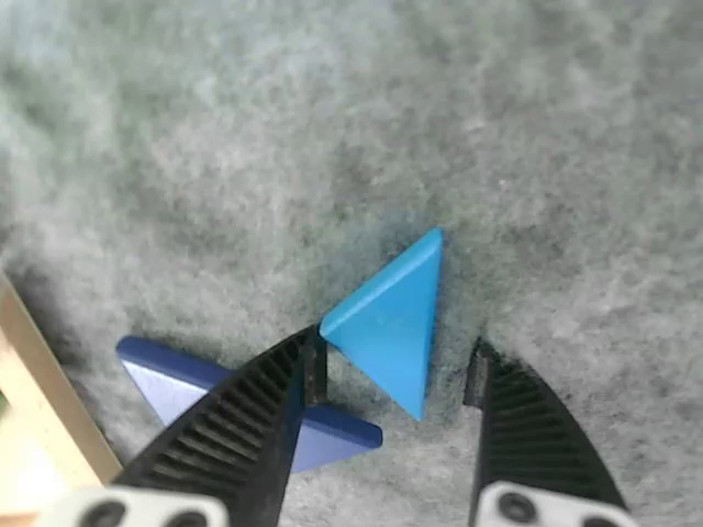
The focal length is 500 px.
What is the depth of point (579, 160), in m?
0.094
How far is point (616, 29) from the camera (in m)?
0.083
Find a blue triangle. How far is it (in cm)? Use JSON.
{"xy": [379, 326], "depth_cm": 10.7}
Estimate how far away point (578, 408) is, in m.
0.122
